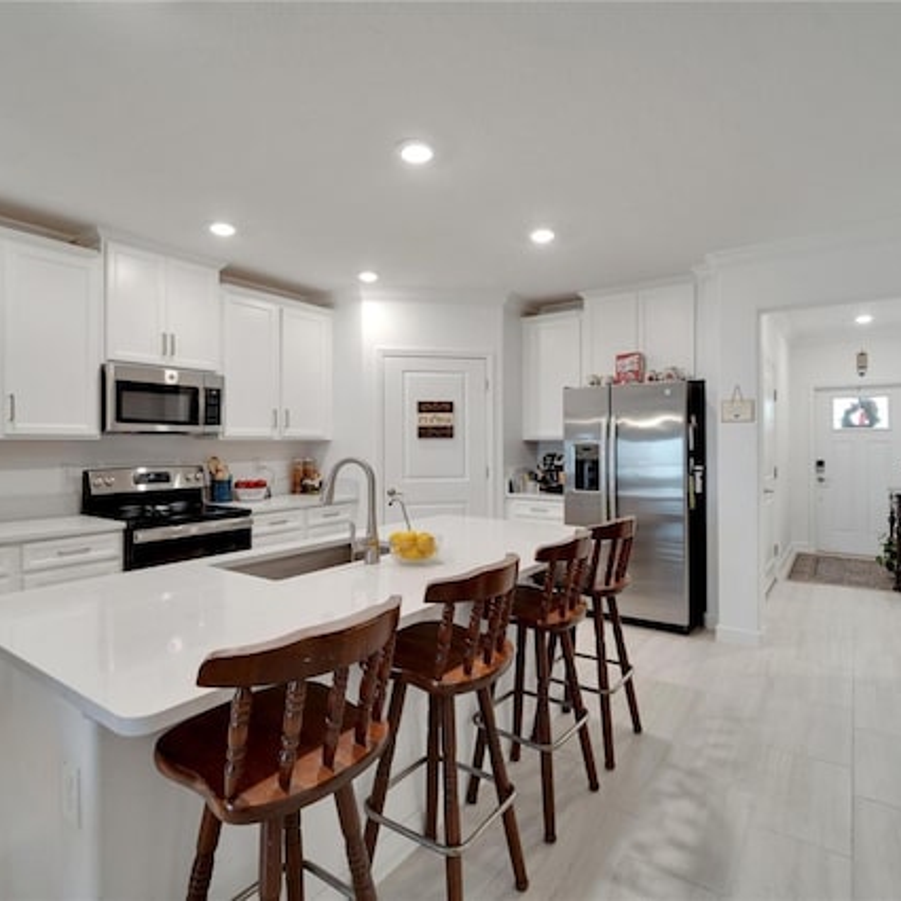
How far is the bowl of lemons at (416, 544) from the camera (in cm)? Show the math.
Edges: (388, 546), (438, 546)
Actual span ≈ 17.3 cm
Apparent span = 438 - 388 = 50 px
Focal length ≈ 580 px
Depth = focal length · actual span / apparent span = 580 · 17.3 / 50 = 200.7 cm
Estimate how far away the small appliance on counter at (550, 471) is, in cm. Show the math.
Edges: (551, 452), (550, 494)
Actual span ≈ 35.8 cm
Apparent span = √((551 - 550)² + (494 - 452)²) = 42 px
Depth = focal length · actual span / apparent span = 580 · 35.8 / 42 = 494.4 cm
